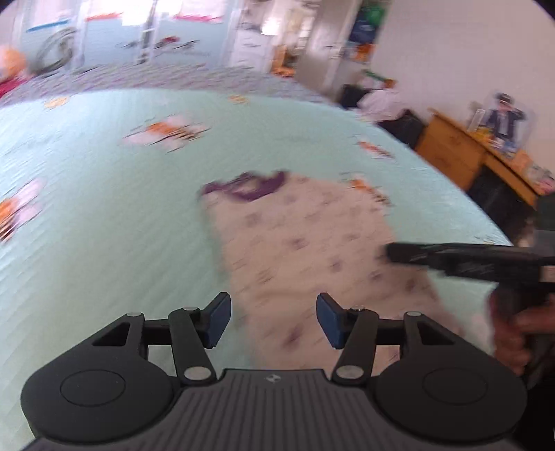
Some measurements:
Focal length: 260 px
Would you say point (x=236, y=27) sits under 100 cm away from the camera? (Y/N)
N
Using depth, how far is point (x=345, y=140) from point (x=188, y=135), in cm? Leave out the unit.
44.4
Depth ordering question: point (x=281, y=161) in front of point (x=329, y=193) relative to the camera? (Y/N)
N
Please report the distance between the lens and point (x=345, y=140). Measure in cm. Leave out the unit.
67.8
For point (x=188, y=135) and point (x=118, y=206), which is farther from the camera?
point (x=188, y=135)
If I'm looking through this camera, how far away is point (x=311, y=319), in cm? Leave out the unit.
19.5
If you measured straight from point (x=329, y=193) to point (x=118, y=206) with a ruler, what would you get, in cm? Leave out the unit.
27.1
